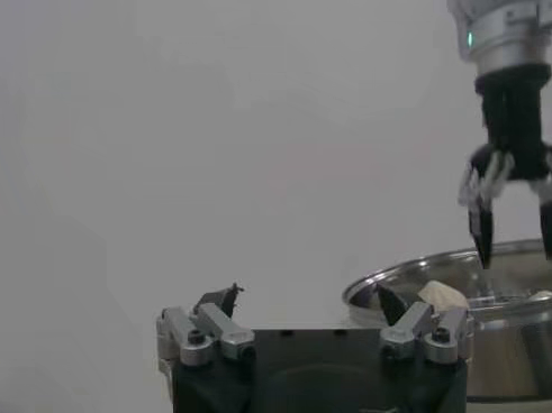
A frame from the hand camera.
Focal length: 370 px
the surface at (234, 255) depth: 68.5cm
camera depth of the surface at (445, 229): 72.5cm
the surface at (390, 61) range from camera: 72.4cm
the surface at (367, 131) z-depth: 71.5cm
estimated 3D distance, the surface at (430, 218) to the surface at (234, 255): 38.9cm
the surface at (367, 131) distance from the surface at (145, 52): 43.6cm
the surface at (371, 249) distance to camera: 71.0cm
